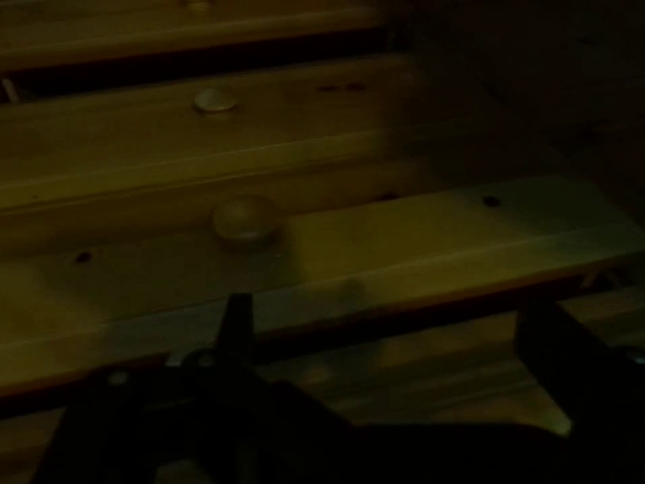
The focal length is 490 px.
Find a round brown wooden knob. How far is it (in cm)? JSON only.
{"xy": [245, 217], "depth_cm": 32.6}
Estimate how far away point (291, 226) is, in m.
0.343
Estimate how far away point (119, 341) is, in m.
0.279
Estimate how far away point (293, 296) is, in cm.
29.9
